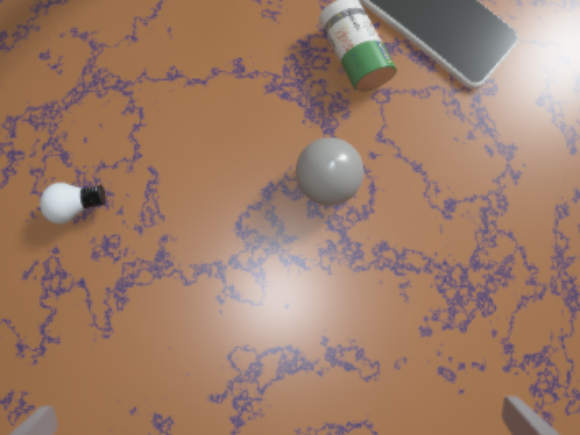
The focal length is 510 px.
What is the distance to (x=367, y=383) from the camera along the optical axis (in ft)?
1.017

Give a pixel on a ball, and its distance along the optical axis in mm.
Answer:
(329, 171), 298 mm

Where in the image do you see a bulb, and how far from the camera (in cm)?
(69, 201), 30.4 cm

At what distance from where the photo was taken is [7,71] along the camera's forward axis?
1.144 ft

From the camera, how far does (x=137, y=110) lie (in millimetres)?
345

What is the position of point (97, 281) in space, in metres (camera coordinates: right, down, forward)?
(-0.125, 0.040, 0.316)

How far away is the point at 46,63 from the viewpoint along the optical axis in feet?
1.153

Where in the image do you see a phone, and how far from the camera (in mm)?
(423, 5), 371 mm

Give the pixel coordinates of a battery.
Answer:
[357,45]

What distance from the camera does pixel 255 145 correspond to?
34.3cm

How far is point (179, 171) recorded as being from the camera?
336 millimetres

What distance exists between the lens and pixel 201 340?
1.020 ft

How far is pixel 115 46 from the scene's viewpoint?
35.7cm

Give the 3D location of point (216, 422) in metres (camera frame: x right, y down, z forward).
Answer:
(-0.046, 0.128, 0.299)
